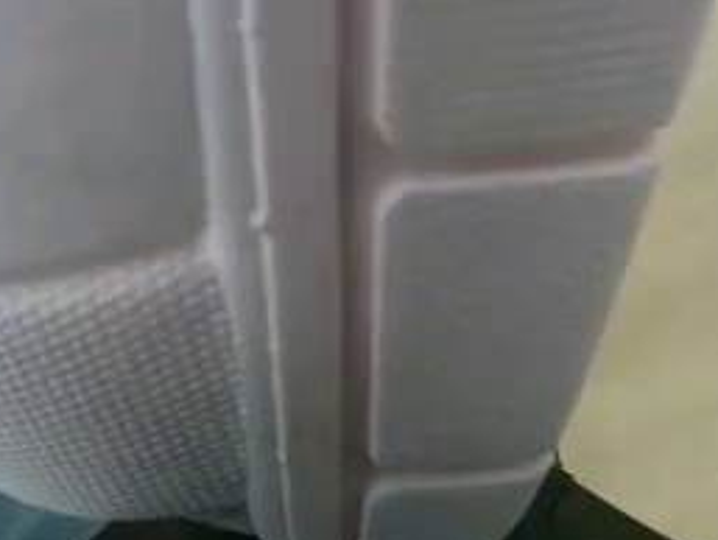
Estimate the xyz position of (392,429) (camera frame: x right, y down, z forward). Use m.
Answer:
(0.002, 0.011, 0.064)

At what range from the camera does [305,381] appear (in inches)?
2.36

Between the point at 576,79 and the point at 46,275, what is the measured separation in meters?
0.033

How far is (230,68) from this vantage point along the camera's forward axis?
0.047 meters

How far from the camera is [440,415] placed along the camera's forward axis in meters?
0.064

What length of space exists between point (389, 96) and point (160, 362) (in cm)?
2.3

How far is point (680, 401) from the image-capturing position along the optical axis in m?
0.307

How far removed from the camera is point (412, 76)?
49 mm

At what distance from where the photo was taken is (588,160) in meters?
0.055

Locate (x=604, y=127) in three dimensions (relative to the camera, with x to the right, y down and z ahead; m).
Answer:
(0.014, -0.008, 0.054)

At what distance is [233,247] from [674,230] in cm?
29.2

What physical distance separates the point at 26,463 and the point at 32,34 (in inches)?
1.30

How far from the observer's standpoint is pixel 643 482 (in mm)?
308

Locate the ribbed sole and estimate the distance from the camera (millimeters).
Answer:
(521, 60), 50 millimeters

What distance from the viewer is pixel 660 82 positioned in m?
0.053
